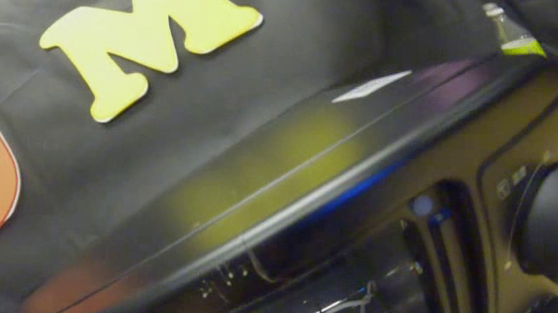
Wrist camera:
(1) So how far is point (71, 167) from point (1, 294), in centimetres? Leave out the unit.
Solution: 36.3
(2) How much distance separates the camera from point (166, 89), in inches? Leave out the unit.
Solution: 18.3
